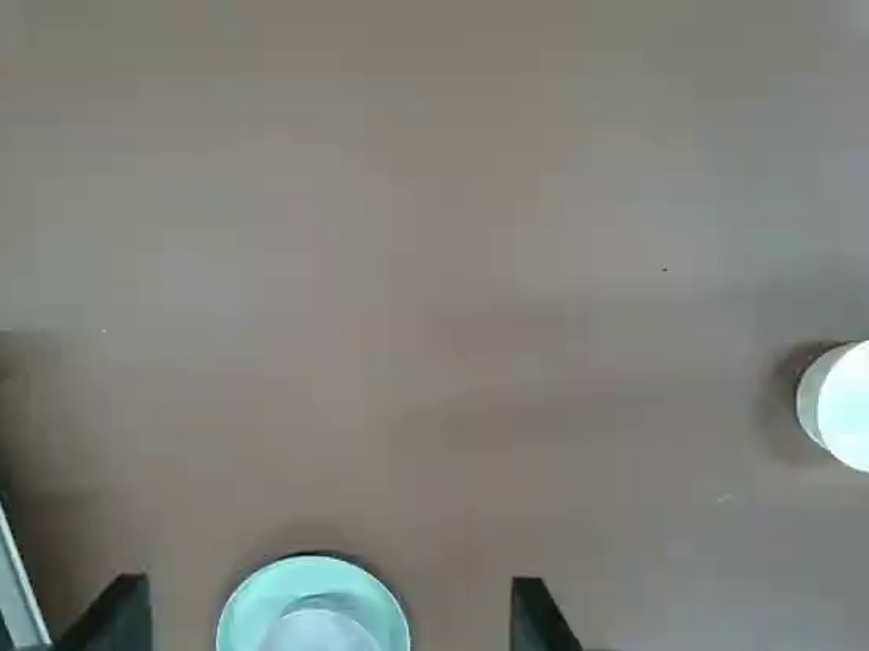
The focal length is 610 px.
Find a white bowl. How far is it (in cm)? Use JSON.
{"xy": [841, 405], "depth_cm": 53.3}
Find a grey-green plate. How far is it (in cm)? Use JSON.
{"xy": [273, 593], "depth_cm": 58.8}
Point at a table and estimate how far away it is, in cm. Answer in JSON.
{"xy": [365, 207], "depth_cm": 54.4}
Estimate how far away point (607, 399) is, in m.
0.566
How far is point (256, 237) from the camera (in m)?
0.549
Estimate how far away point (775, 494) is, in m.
0.576
